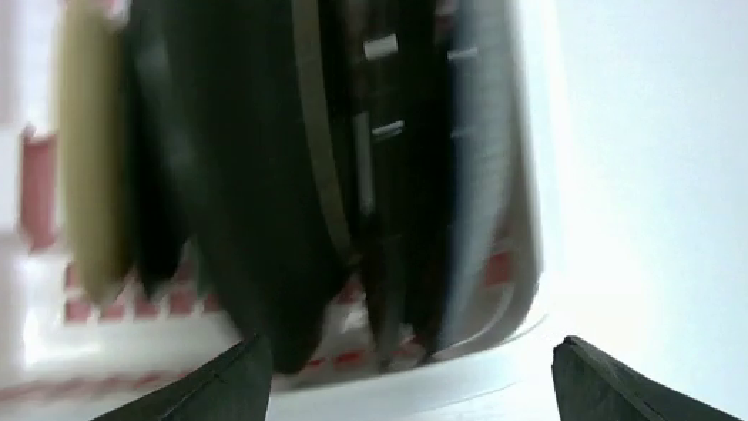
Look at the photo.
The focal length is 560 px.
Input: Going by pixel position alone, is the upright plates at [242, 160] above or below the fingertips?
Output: In the image, the upright plates at [242, 160] is above the fingertips.
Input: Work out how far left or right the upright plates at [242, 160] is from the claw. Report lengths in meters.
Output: Should be 0.05 m to the left.
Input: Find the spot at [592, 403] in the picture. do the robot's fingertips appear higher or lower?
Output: In the picture, the robot's fingertips appear higher than the spot at [592, 403].
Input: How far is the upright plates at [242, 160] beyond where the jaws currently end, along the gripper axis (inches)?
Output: 2 in in the pointing direction.
